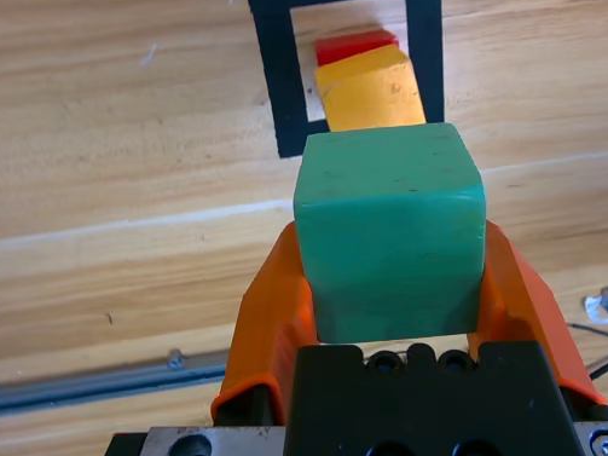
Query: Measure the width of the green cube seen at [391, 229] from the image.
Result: Just about 42 millimeters.
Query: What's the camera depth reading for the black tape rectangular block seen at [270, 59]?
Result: The black tape rectangular block seen at [270, 59] sits about 262 millimeters away.
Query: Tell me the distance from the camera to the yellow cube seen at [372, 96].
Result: Somewhere near 198 millimeters.
